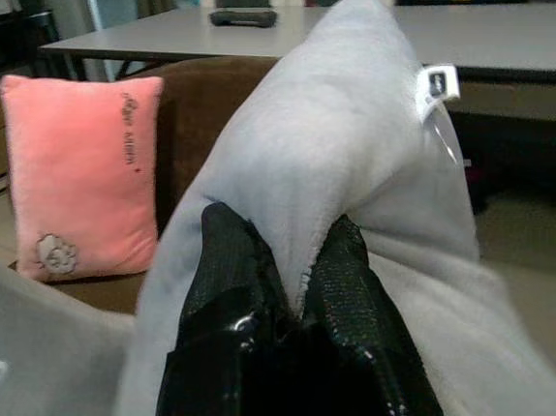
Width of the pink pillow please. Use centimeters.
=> 24.9 cm.
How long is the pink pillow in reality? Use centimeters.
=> 35.0 cm.
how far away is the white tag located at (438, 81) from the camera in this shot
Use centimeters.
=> 14.1 cm.
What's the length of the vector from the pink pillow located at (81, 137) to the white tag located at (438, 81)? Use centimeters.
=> 62.7 cm.
